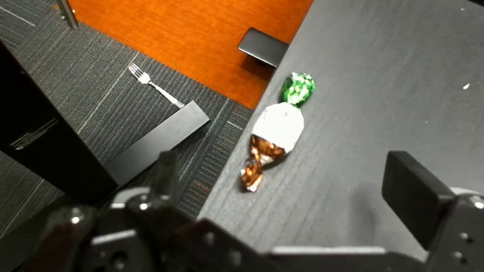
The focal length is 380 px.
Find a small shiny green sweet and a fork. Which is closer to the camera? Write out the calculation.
Small shiny green sweet: pixel (298, 87), depth ~ 19.3 cm
Fork: pixel (141, 75), depth ~ 105.0 cm
Depths: 19.3 < 105.0
Closer: small shiny green sweet
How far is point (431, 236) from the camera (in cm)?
12.9
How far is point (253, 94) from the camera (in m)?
1.04
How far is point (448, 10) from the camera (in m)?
0.23
